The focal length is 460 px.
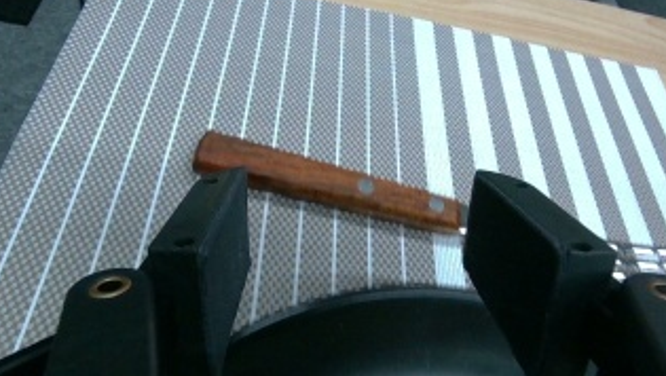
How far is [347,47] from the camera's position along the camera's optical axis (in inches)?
8.66

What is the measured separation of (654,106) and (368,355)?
22.5 cm

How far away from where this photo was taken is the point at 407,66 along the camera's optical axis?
0.222m

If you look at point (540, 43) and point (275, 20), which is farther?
point (540, 43)

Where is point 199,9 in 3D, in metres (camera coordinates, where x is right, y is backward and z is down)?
(-0.062, -0.211, -0.083)

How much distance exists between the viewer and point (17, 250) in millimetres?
137

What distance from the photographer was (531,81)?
238 millimetres

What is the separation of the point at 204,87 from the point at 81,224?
0.074 metres

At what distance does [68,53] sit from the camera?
0.180m

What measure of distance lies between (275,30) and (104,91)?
0.082 m

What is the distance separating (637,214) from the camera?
0.676ft

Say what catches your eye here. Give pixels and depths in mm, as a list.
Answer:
- mat [132,148]: 164 mm

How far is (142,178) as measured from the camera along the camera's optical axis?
15.9 cm

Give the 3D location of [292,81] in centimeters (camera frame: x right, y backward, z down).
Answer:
(-1.8, -20.0, -4.7)

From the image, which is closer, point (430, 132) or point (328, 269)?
point (328, 269)

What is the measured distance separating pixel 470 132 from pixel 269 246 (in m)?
0.108

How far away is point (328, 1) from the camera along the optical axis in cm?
23.6

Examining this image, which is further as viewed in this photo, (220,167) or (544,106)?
(544,106)
